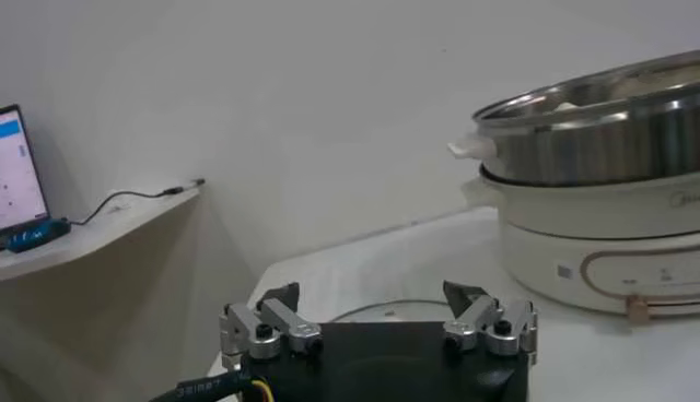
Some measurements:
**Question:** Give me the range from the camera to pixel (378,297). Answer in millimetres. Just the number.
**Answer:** 529

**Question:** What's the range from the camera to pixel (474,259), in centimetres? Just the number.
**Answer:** 55.6

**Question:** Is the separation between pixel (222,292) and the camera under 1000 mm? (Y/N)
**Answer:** Y.

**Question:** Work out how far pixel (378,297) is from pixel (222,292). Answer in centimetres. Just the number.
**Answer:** 46.2

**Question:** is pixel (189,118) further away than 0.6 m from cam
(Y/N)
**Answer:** Y.

